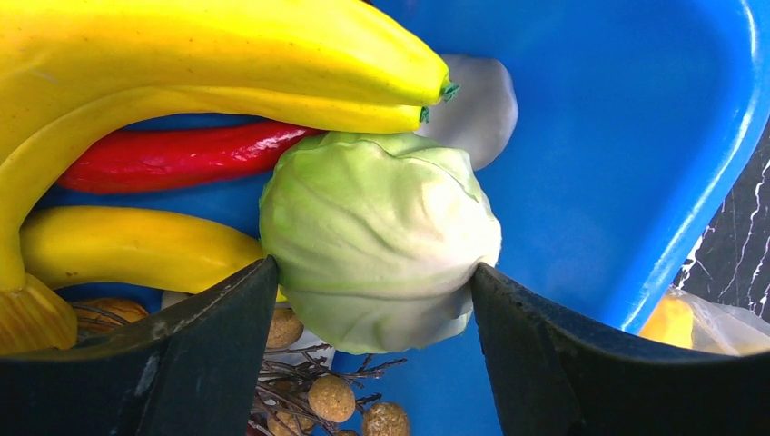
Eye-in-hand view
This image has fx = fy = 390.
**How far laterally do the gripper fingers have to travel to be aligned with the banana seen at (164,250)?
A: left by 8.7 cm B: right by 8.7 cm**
A

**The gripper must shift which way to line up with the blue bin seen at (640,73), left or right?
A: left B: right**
B

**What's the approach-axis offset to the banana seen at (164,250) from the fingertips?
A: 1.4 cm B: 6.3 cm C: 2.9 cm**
A

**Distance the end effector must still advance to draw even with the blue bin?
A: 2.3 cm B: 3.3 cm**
B

